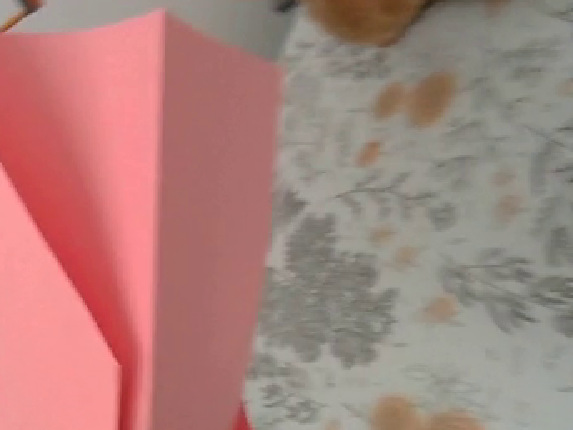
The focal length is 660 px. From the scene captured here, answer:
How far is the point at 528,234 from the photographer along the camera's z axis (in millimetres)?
344

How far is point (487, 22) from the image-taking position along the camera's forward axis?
0.42 metres

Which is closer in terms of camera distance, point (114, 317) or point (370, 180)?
point (114, 317)

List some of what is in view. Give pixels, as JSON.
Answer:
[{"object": "folded paper", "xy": [134, 225]}]

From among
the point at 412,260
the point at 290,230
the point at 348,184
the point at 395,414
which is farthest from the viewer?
the point at 290,230

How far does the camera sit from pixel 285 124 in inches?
22.92

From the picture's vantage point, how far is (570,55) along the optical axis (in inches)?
14.41

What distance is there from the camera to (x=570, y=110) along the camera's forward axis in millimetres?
353

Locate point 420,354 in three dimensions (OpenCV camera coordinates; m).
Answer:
(0.073, 0.077, 0.369)

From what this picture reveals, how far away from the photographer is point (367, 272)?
0.43 meters

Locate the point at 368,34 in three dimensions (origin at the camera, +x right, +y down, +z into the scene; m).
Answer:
(0.044, -0.100, 0.381)

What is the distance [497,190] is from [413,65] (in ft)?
0.44

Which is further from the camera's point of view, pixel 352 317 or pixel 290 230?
pixel 290 230

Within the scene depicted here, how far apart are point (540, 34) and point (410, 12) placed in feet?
0.24

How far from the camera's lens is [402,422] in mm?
362

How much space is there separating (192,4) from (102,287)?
23.38 inches

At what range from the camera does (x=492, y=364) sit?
0.33 metres

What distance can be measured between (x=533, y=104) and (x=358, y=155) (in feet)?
0.44
